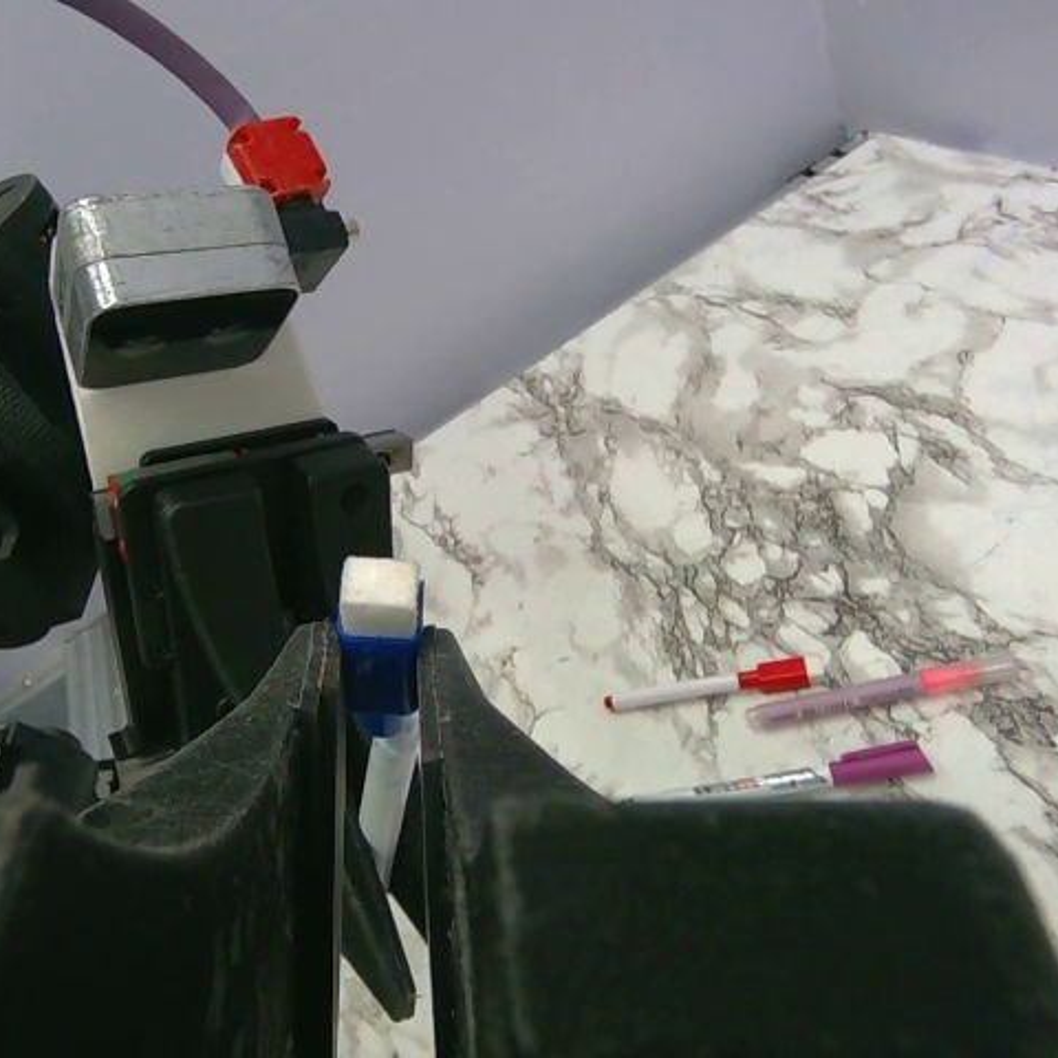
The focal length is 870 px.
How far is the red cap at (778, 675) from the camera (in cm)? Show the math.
Real span ≈ 3.4 cm
Opposite edges: (739, 684), (808, 670)
Apparent span = √((808 − 739)² + (684 − 670)²) = 70 px
Depth = focal length × real span / apparent span = 870 × 3.4 / 70 = 42.3 cm
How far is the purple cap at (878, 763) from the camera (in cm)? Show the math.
Real span ≈ 4.0 cm
Opposite edges: (832, 772), (925, 755)
Apparent span = √((925 − 832)² + (772 − 755)²) = 95 px
Depth = focal length × real span / apparent span = 870 × 4.0 / 95 = 36.6 cm
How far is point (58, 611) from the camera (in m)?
0.291
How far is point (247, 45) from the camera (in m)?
0.569
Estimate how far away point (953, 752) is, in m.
0.383
